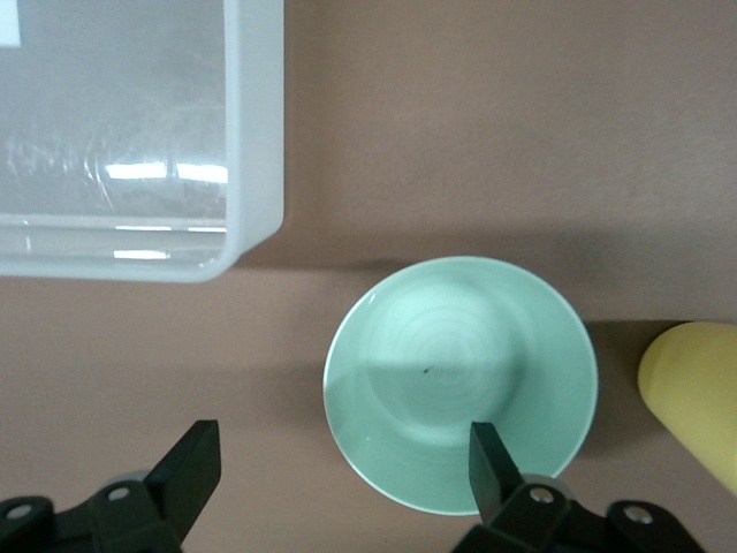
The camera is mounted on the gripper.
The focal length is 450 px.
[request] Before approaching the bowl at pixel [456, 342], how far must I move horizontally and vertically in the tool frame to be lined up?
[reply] Right: 55 mm / up: 23 mm
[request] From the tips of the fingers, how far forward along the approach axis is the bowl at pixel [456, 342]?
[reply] 77 mm
